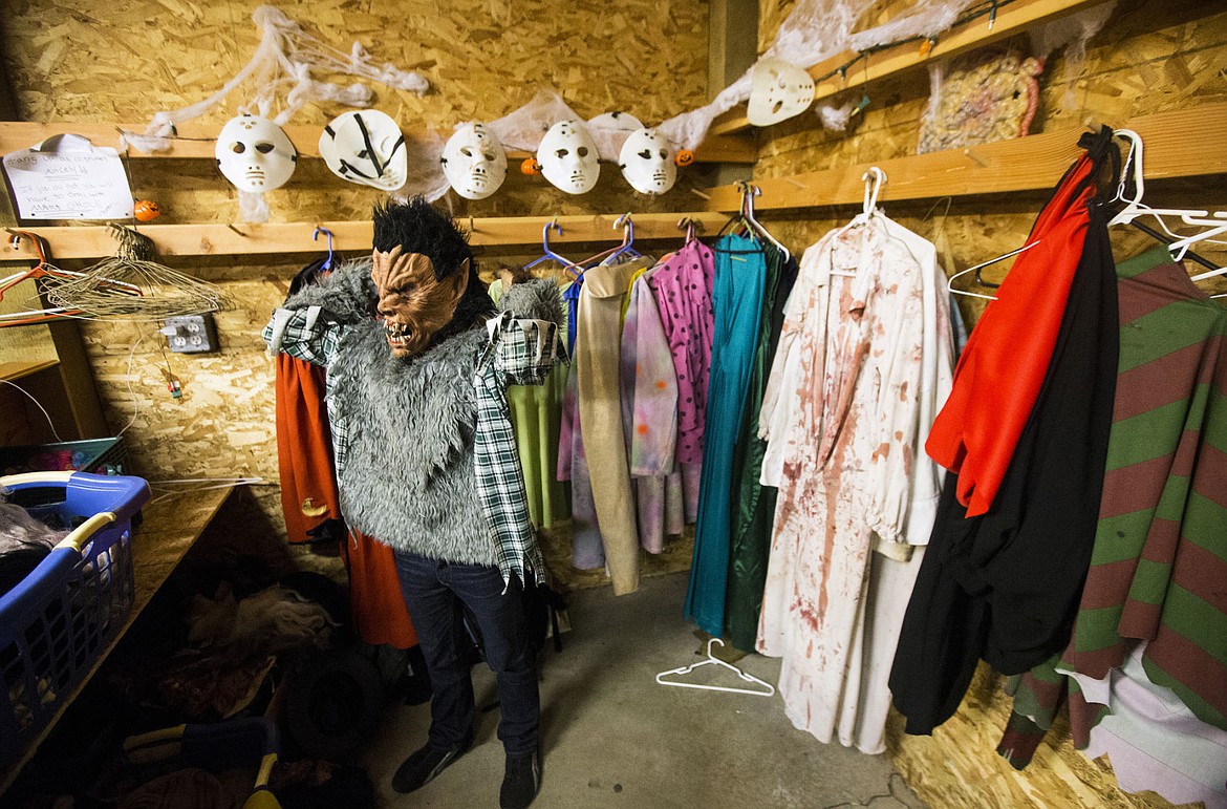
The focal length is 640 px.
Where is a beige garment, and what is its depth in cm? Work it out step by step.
Position in the image: (607, 416)
Edge pixels: (598, 268), (618, 594)
Size in pixels = √((618 − 598)² + (594 − 268)²) = 327 px
Physical size ≈ 91.9 cm
Depth = focal length × physical size ÷ size in pixels = 640 × 91.9 ÷ 327 = 179.9 cm
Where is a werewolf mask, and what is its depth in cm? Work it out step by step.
Position in the image: (424, 277)
Edge pixels: (406, 203), (437, 341)
Size in pixels = √((437 − 406)² + (341 − 203)²) = 141 px
Physical size ≈ 29.3 cm
Depth = focal length × physical size ÷ size in pixels = 640 × 29.3 ÷ 141 = 133.0 cm
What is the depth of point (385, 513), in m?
1.462
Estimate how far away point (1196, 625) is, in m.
0.944
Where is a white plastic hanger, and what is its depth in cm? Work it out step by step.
Position in the image: (715, 687)
Edge pixels: (658, 674), (774, 686)
Size in pixels = √((774 − 658)² + (686 − 674)²) = 117 px
Physical size ≈ 40.4 cm
Depth = focal length × physical size ÷ size in pixels = 640 × 40.4 ÷ 117 = 221.0 cm
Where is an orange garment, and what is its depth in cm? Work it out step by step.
Position in the image: (1011, 350)
Edge pixels: (958, 497), (1084, 156)
Size in pixels = √((1084 − 958)² + (497 − 156)²) = 364 px
Physical size ≈ 62.3 cm
Depth = focal length × physical size ÷ size in pixels = 640 × 62.3 ÷ 364 = 109.5 cm
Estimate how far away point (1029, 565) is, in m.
1.074
